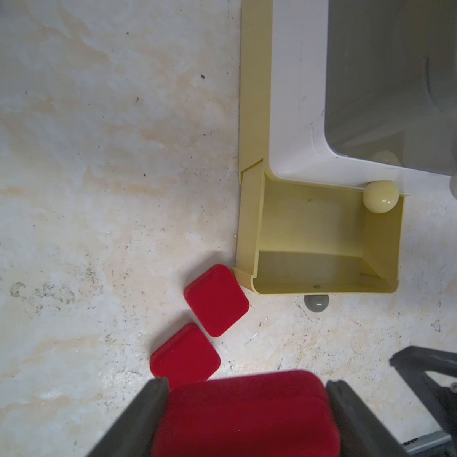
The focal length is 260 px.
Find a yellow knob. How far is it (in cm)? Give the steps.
Location: (381, 192)
Endpoints: (363, 196), (398, 196)
Span in the image = 398 − 363 = 35 px
True span ≈ 3.0 cm
Distance from the camera = focal length × true span / span in the image = 260 × 3.0 / 35 = 22.3 cm
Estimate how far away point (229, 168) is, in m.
0.285
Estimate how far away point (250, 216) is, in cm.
25.2
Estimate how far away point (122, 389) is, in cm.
25.3
